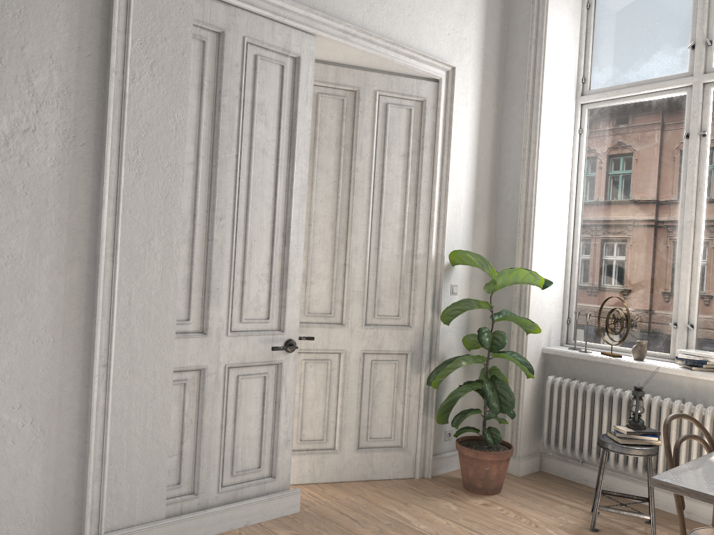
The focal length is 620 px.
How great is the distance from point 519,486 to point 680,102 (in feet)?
9.54

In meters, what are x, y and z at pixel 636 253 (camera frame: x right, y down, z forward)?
(2.03, -0.14, 4.48)

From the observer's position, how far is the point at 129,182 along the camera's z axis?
9.64 feet

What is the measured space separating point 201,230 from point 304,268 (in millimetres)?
1002

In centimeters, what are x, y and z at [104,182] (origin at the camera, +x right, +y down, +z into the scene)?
(-115, -41, 281)

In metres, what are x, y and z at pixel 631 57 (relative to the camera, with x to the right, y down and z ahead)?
(2.03, -1.59, 4.57)

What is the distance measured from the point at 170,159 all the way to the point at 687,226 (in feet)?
11.0

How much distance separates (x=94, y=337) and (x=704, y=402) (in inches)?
141

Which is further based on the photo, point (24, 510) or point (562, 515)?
point (562, 515)

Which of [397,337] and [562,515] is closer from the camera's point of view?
[562,515]

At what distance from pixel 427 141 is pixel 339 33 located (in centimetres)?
100

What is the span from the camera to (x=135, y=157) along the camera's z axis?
2.95m

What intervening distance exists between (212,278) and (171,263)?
25cm

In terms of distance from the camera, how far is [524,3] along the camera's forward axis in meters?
4.68

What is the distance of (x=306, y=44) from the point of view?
142 inches

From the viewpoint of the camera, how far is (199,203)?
3.21 m

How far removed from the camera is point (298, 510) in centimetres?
366

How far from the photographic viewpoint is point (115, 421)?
9.67ft

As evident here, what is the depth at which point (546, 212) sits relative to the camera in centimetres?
464

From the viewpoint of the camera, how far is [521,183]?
4596mm

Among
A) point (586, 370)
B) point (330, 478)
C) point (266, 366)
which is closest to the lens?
point (266, 366)

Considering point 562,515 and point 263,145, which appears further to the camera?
point 562,515

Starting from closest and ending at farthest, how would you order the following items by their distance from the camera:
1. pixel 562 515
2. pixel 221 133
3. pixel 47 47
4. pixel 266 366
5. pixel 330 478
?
pixel 47 47 → pixel 221 133 → pixel 266 366 → pixel 562 515 → pixel 330 478
